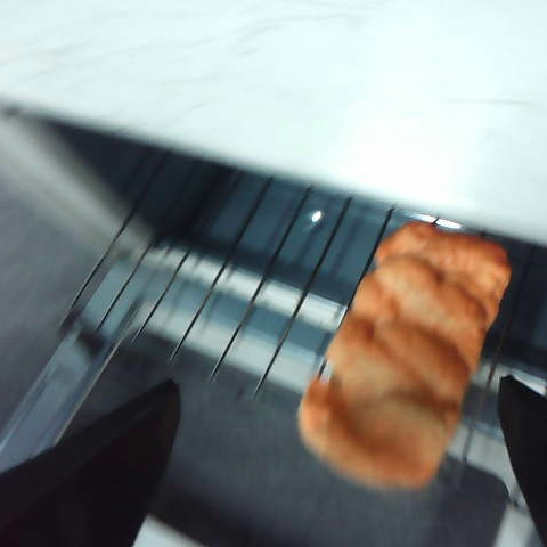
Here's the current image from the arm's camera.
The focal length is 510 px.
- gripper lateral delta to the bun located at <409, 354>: Right by 24 mm
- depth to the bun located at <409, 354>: 179 mm
